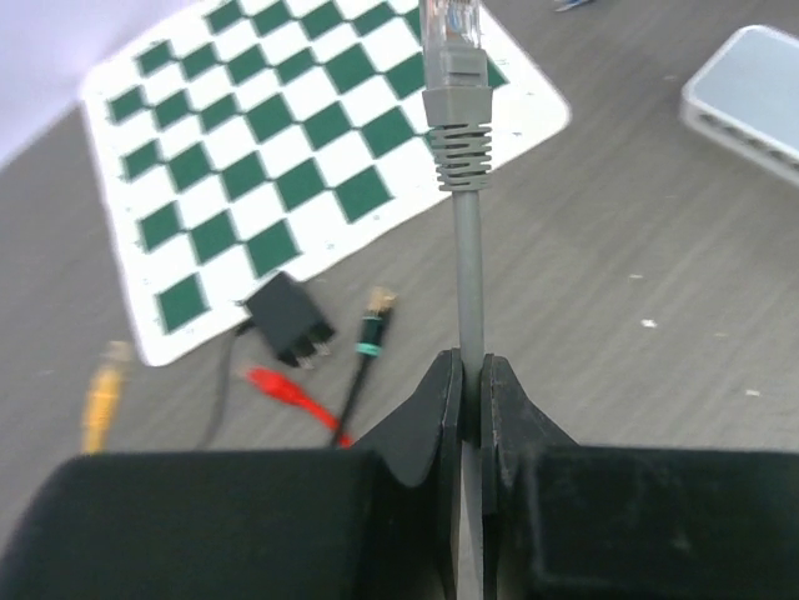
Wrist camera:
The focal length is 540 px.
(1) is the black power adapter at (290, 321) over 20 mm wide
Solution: Yes
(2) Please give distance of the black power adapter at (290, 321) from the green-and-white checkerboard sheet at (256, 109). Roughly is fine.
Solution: 208 mm
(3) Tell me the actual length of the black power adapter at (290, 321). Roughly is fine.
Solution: 53 mm
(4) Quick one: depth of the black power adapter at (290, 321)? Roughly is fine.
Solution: 323 mm
